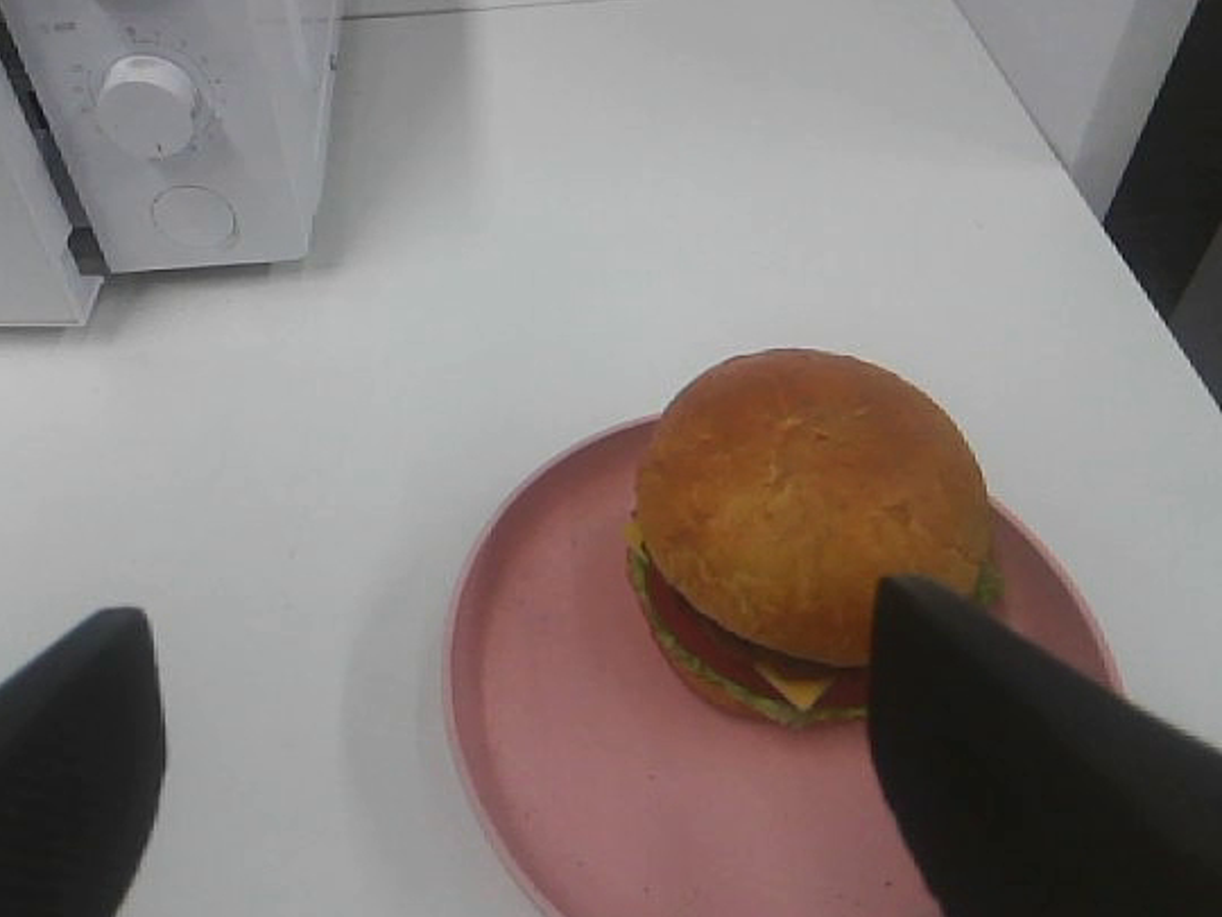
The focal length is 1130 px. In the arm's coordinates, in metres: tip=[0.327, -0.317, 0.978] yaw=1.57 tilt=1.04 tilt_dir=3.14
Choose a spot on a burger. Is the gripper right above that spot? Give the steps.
Burger: at (804, 517)
Going straight down, the gripper lands: below the image
Error right in the image ~ 0.084 m
Error up in the image ~ 0.121 m
Image right, in the arm's axes = (cos(yaw), sin(yaw)) = (cos(1.57), sin(1.57)) = (0.001, 1.000)
Image up, in the arm's axes = (-sin(yaw), cos(yaw)) = (-1.000, 0.001)
Move = error right * image right + error up * image up = 0.084 * (0.001, 1.000) + 0.121 * (-1.000, 0.001) = (-0.121, 0.084) m
Goal = tip + move = (0.327, -0.317) + (-0.121, 0.084) = (0.206, -0.233) m
Distance to move = sqrt((-0.121)**2 + 0.084**2) = 0.147 m
Lined up (within 0.02 m)? 0.147 >= 0.02, so no
